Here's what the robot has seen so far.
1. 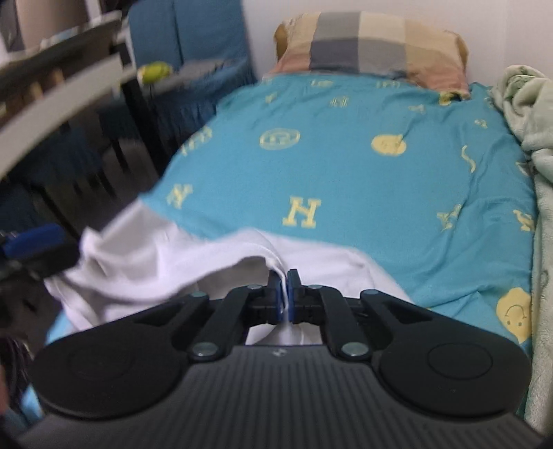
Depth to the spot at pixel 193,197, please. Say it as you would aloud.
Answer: Three hundred ninety-nine millimetres
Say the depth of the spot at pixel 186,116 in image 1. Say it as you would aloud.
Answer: One thousand nine millimetres
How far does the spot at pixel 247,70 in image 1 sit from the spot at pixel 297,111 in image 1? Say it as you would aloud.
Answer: Seven hundred forty-four millimetres
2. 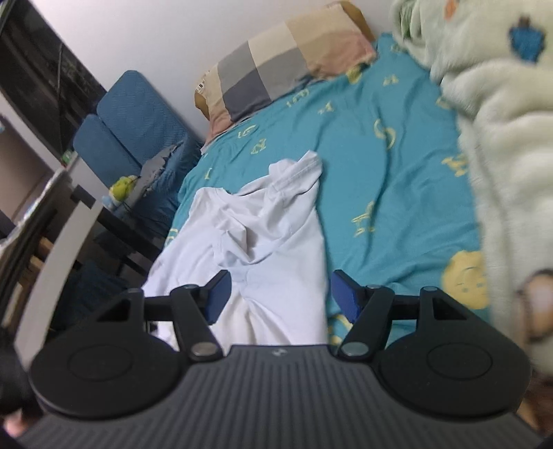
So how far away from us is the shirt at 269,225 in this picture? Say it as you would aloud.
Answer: Three hundred ninety millimetres
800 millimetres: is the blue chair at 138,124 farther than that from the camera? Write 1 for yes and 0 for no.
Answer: 1
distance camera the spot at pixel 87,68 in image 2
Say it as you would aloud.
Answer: Nine hundred ninety-nine millimetres
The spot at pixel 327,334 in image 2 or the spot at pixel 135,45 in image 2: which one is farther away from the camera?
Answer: The spot at pixel 135,45 in image 2
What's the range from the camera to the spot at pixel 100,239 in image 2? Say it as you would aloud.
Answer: One thousand two hundred thirty-seven millimetres
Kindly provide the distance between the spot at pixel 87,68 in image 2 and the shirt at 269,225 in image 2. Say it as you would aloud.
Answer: One thousand five hundred sixty-four millimetres
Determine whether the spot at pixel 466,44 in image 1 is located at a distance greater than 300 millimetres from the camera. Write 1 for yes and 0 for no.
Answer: 1
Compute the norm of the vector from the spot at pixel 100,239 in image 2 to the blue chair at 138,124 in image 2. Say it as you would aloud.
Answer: Seven hundred four millimetres
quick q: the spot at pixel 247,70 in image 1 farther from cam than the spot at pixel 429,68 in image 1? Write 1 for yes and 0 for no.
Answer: 1
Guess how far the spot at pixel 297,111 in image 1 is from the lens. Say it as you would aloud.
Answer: Five hundred seventy-four millimetres
